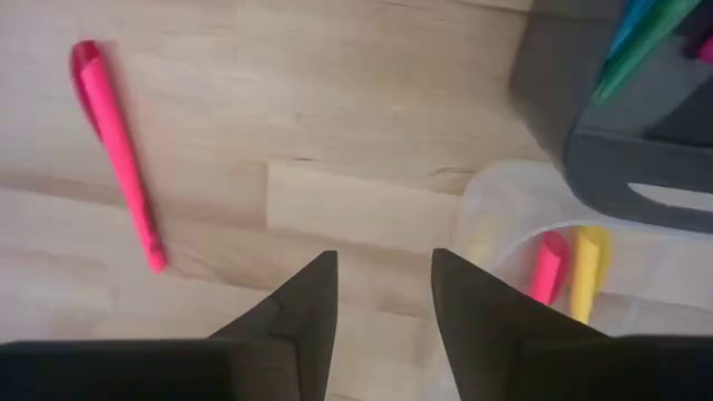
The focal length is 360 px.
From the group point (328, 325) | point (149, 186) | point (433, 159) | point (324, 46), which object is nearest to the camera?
point (328, 325)

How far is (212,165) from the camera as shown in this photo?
8.17 inches

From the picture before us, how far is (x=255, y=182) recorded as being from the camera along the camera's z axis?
21.0 cm

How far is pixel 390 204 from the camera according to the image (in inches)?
8.20

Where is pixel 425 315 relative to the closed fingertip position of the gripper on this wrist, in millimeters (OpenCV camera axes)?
(38, 57, 133)

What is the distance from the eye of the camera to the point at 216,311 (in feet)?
0.847

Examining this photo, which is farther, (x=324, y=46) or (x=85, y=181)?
(x=85, y=181)

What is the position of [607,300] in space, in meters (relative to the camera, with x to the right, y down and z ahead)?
(0.157, 0.060, 0.221)

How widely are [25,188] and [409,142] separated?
24.1 centimetres

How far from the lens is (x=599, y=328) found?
0.231 metres

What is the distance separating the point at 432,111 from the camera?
0.600ft

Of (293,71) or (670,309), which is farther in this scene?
(670,309)

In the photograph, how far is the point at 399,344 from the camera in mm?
257

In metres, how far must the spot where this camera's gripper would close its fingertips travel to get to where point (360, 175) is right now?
0.099

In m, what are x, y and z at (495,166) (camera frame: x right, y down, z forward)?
(0.076, -0.020, 0.192)

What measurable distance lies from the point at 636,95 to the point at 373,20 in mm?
129

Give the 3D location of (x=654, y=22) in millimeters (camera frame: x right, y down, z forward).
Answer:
(125, -75, 148)

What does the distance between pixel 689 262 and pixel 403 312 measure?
16.7 centimetres

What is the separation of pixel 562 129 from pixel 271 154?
0.144 meters

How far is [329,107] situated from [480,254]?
122 mm

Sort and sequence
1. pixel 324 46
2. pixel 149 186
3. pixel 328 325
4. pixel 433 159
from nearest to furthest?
pixel 328 325, pixel 324 46, pixel 433 159, pixel 149 186

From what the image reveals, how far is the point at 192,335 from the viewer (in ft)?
0.891

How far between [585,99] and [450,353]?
0.077m

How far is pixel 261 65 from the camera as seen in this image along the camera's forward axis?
0.593 feet

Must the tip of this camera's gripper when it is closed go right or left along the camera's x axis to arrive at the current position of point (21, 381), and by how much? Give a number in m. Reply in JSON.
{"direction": "left", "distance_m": 0.043}

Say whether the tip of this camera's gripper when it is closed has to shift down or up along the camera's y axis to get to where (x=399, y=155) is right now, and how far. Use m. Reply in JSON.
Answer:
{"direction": "up", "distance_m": 0.044}

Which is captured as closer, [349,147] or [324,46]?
[324,46]
